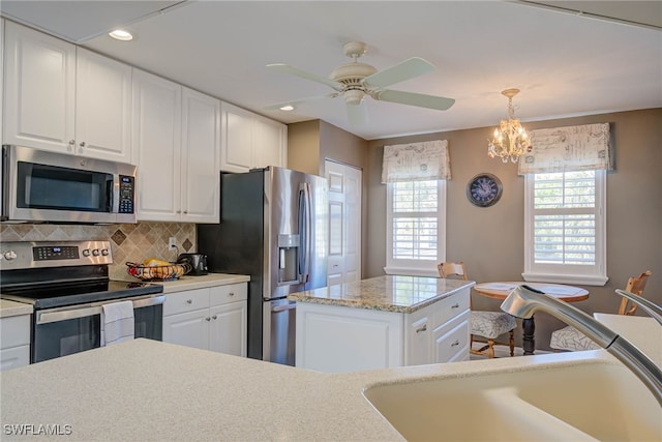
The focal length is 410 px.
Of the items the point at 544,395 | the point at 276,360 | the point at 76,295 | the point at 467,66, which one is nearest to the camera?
the point at 544,395

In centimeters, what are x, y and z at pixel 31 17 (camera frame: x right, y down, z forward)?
(-153, -104, 210)

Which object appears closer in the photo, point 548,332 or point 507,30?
point 507,30

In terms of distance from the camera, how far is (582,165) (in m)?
3.90

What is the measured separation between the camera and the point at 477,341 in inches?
162

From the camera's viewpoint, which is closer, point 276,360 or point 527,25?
point 527,25

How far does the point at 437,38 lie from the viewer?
7.95ft

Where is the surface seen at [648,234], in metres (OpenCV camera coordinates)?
(2.89, 0.12, 3.73)

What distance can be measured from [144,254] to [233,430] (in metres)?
2.89

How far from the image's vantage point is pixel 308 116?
4.05 meters

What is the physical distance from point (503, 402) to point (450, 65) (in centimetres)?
239

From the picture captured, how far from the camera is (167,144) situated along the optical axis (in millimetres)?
3090

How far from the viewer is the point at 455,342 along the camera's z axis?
2.57 m

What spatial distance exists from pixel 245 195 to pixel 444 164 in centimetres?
232

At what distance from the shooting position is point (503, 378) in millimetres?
1043

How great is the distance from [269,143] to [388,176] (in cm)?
156

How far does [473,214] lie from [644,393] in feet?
11.7

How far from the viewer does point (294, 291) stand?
350 cm

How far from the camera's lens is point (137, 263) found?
3141 millimetres

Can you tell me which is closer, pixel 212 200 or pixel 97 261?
pixel 97 261

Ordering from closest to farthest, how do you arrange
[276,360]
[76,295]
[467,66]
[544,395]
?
[544,395] < [76,295] < [467,66] < [276,360]

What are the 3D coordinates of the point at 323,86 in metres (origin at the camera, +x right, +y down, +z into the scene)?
(-0.06, -1.06, 3.21)

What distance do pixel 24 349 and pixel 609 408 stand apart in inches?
93.4
